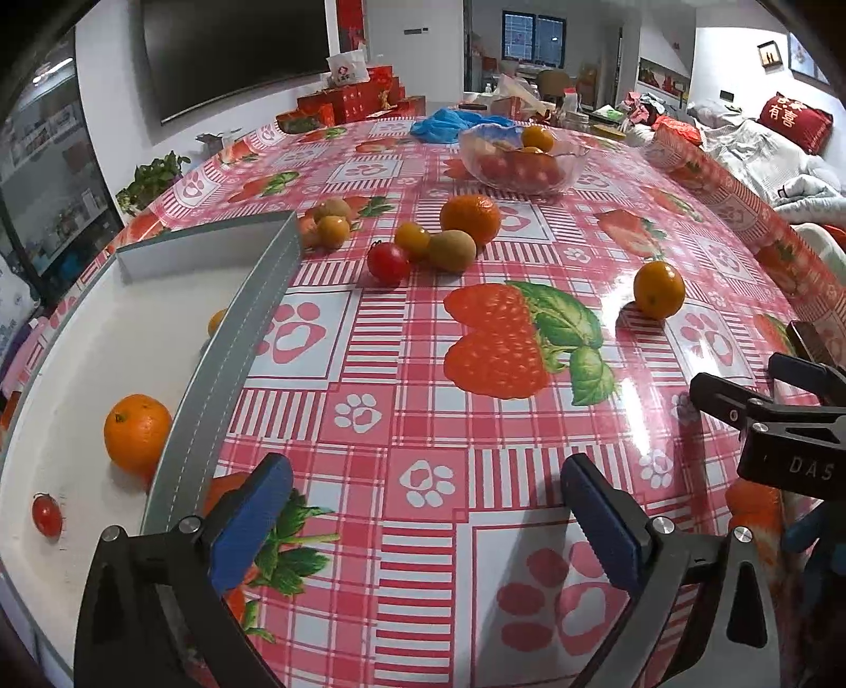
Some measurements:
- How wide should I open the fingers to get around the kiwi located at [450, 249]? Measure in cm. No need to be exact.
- 3 cm
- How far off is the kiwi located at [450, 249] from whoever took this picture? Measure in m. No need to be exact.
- 0.18 m
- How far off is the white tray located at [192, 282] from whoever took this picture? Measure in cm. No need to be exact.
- 20 cm
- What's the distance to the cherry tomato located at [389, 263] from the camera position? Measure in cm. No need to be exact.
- 17 cm
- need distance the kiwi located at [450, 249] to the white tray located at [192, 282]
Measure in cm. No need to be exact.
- 19 cm
